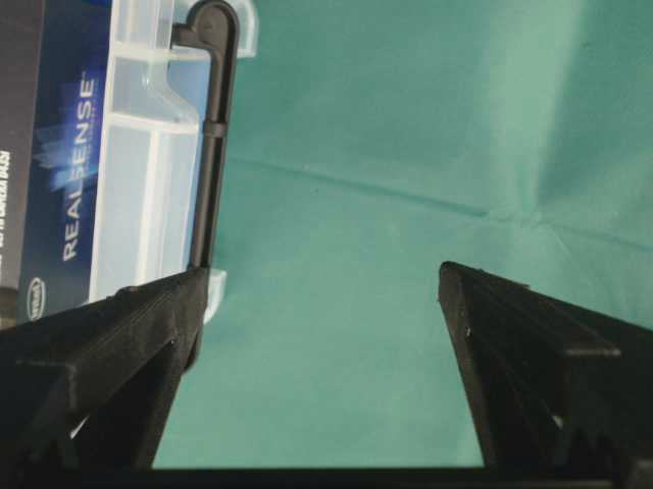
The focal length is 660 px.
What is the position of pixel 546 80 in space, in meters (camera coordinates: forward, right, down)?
(0.329, 0.111, -0.087)

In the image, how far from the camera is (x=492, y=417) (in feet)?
0.417

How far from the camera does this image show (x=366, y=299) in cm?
36.7

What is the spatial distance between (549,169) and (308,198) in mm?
126

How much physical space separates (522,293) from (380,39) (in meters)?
0.245

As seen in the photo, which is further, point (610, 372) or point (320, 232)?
point (320, 232)

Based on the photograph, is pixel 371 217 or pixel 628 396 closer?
pixel 628 396

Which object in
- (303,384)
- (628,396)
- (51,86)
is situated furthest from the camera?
(303,384)

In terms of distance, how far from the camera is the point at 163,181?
0.660ft

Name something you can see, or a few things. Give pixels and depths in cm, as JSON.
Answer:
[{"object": "case", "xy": [153, 153], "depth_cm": 19.6}]

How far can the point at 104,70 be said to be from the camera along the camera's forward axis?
0.285 meters

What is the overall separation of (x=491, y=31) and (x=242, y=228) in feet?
0.539

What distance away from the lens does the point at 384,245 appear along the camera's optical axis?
35.9 centimetres

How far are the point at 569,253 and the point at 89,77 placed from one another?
24.9 cm

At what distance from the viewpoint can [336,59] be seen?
0.338 metres

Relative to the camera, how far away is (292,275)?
369mm

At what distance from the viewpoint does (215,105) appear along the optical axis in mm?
249

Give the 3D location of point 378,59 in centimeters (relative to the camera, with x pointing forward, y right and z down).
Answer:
(33.6, 2.8, -9.9)
